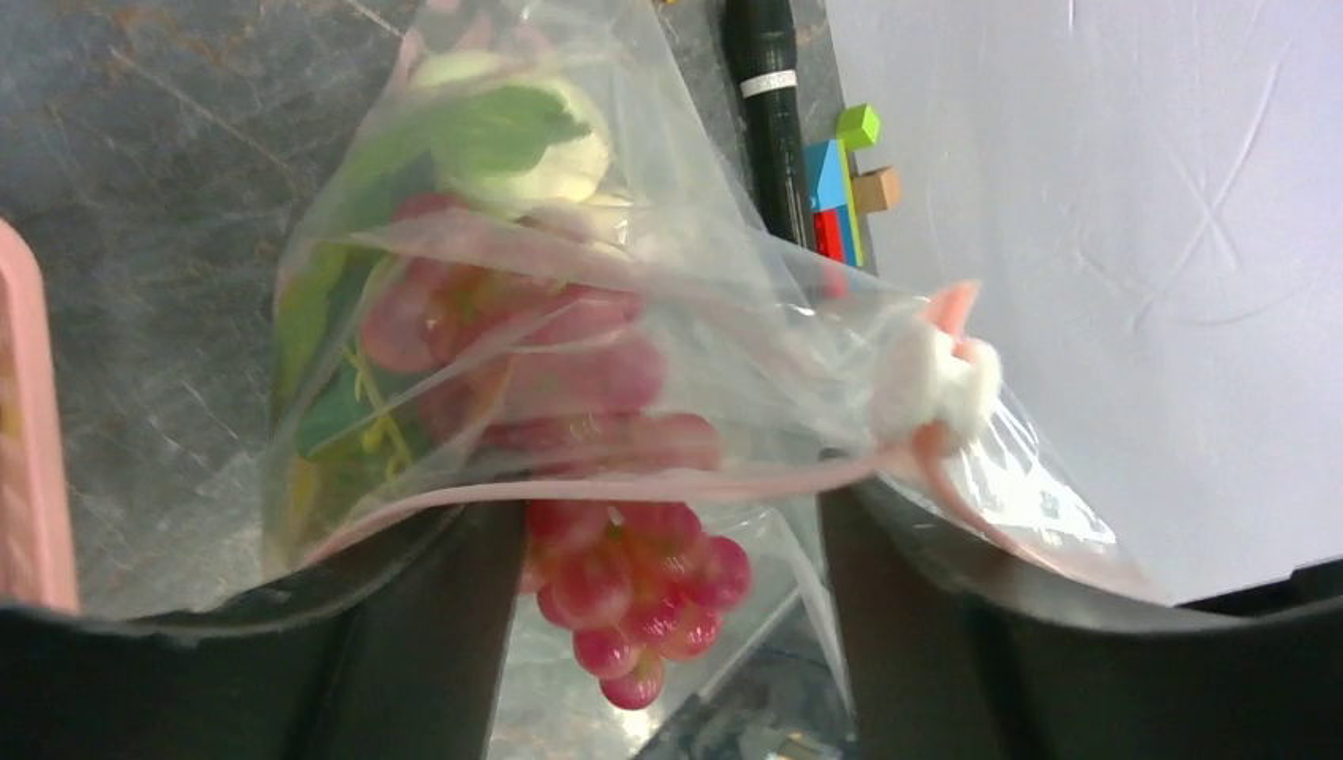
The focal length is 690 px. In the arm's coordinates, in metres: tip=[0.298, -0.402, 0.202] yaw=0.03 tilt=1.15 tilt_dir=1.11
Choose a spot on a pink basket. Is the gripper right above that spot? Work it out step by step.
Pink basket: pixel (35, 513)
Where the gripper would land: (340, 446)
Gap right in the picture ≈ -0.095 m
Gap up in the picture ≈ -0.010 m
Picture right, in the arm's axes = (cos(yaw), sin(yaw)) = (cos(0.03), sin(0.03)) = (1.000, 0.030)
Picture up, in the arm's axes = (-sin(yaw), cos(yaw)) = (-0.030, 1.000)
Move = gap right · picture right + gap up · picture up = -0.095 · (1.000, 0.030) + (-0.010) · (-0.030, 1.000) = (-0.095, -0.013) m
New position = tip + move = (0.298, -0.402) + (-0.095, -0.013) = (0.203, -0.415) m
Length of the move = √((-0.095)² + (-0.013)²) = 0.096 m
Lined up (within 0.02 m)? 0.096 ≥ 0.02, so no
